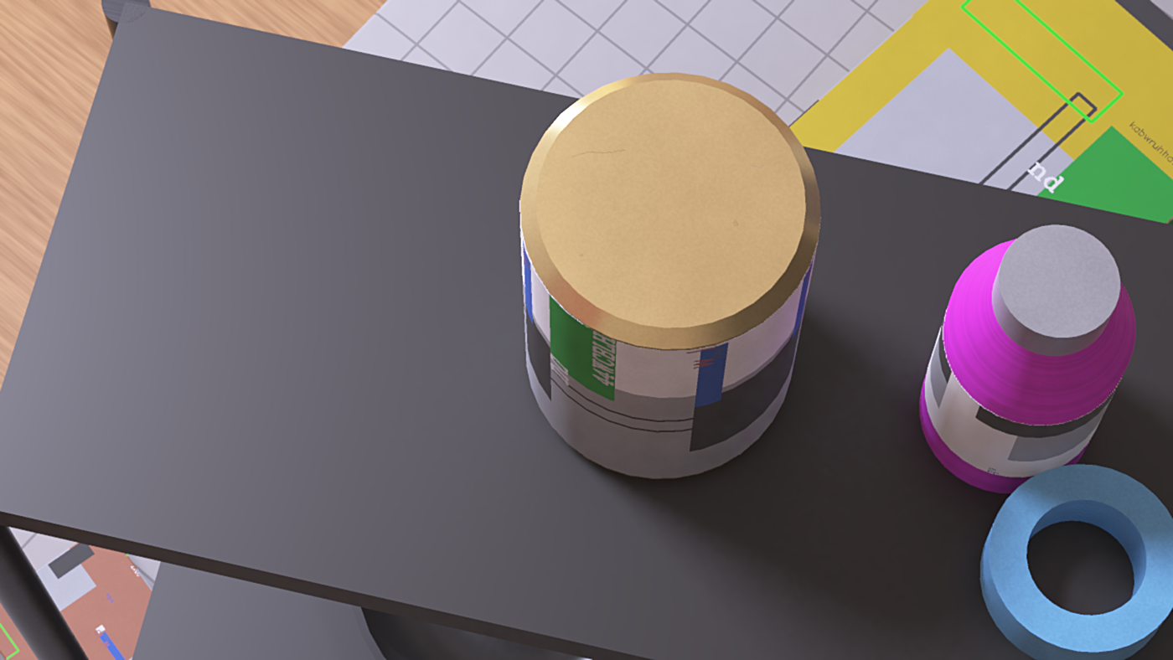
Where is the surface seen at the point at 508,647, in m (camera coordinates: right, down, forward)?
(-0.028, 0.115, 1.084)

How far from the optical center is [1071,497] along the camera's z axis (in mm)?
801

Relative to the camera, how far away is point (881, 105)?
1.467 meters

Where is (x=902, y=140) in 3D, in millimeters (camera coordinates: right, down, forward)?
(154, -93, 1460)

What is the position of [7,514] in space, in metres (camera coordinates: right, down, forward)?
(-0.159, 0.051, 0.820)

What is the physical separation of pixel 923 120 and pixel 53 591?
1.558 ft

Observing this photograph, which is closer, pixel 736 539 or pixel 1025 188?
pixel 736 539

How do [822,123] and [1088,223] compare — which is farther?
[822,123]

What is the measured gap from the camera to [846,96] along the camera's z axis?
4.818 ft

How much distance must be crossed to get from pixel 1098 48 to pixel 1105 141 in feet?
0.163

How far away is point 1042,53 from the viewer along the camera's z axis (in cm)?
147.7

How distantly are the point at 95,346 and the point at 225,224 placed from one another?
1.99 inches

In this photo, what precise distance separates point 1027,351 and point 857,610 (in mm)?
101

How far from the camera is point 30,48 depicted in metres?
2.163

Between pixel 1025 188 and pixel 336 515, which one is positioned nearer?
pixel 336 515

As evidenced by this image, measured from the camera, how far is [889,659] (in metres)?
0.805

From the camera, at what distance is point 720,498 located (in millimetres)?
821

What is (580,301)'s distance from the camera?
0.724m

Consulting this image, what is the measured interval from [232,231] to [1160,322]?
10.34 inches

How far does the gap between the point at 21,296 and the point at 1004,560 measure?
1.398 m

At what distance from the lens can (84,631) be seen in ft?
4.469
